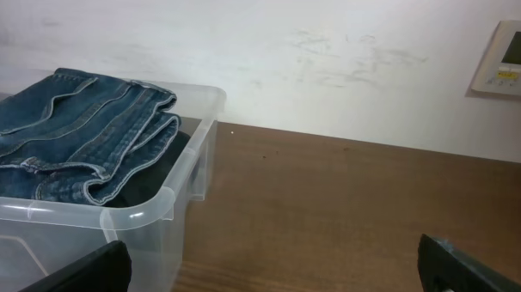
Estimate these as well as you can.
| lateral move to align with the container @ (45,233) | Left by 143 mm. |
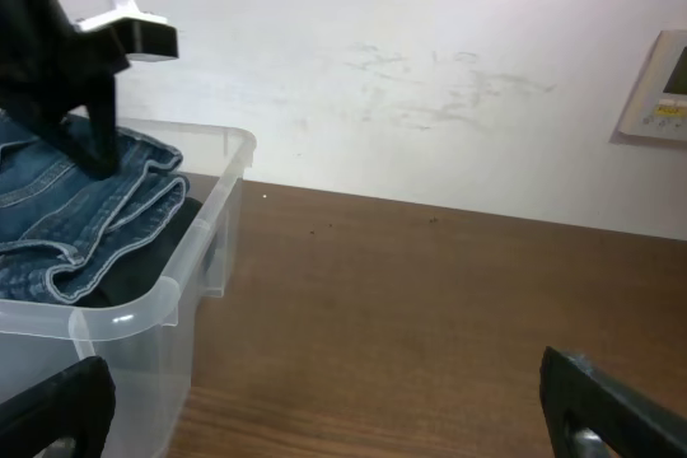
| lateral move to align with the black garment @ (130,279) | Left by 111 mm. |
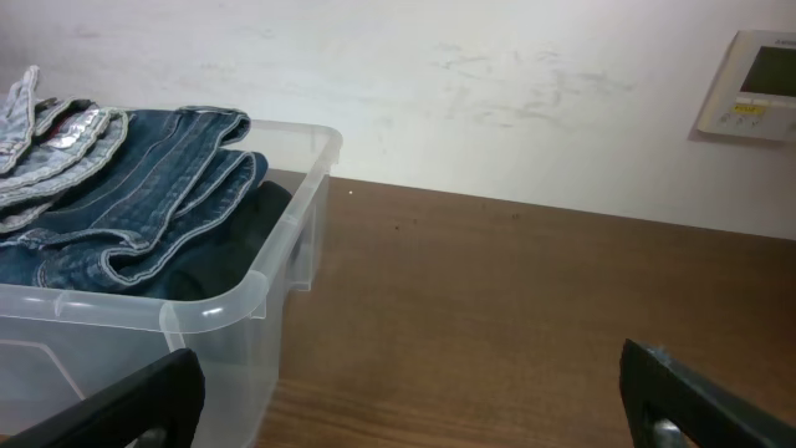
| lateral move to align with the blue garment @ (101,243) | Left by 161 mm. |
